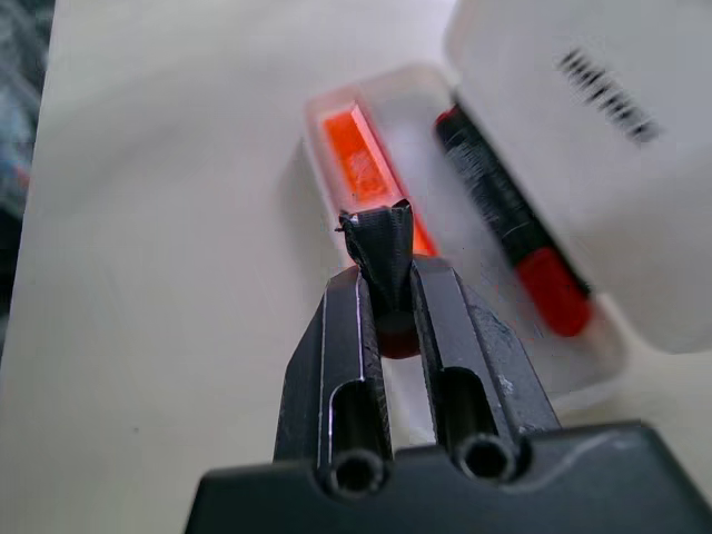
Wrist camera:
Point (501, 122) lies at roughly 8.3 inches from the camera.
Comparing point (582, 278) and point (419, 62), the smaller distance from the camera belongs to point (582, 278).
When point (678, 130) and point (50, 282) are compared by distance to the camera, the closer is point (678, 130).
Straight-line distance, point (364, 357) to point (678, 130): 5.7 inches.
